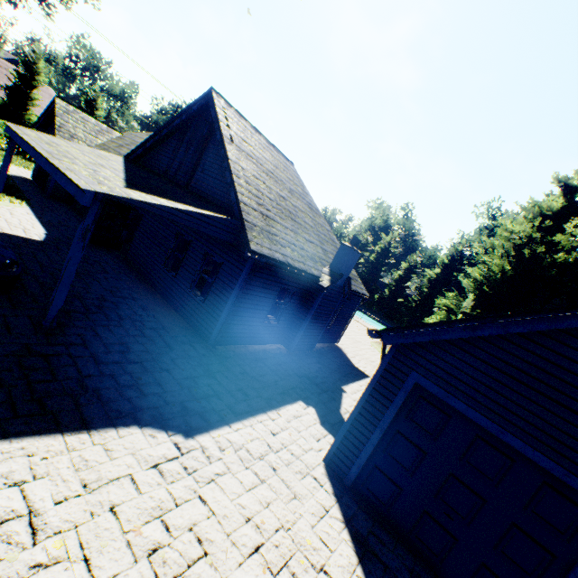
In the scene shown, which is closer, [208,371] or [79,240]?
[79,240]

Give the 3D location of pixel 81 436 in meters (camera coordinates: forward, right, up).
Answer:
(4.55, -3.27, -2.33)

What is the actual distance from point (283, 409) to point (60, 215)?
15044 mm

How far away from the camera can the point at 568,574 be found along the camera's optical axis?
448cm

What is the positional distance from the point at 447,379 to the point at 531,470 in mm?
1803

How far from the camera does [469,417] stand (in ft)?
18.0

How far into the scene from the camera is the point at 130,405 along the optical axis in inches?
221

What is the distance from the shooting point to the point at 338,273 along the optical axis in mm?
12367

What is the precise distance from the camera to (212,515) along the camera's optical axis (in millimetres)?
4410

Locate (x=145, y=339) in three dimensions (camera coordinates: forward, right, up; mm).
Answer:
(8000, -3963, -1388)

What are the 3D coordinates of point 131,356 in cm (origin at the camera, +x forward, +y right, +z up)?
(700, -382, -163)

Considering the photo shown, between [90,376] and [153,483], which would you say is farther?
[90,376]

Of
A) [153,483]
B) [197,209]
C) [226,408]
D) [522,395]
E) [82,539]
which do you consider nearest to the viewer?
[82,539]

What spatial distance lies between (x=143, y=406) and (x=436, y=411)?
5837 millimetres

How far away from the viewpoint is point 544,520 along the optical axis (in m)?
4.73

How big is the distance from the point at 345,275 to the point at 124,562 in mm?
11158

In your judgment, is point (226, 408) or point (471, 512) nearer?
point (471, 512)

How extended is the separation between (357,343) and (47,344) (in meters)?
17.7

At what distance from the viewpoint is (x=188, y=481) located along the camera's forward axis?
4.72 meters

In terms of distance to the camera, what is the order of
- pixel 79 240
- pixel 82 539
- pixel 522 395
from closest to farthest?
pixel 82 539
pixel 522 395
pixel 79 240

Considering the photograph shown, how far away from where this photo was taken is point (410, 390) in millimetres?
6082

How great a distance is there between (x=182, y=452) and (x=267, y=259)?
5.72 meters

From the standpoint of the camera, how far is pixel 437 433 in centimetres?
571
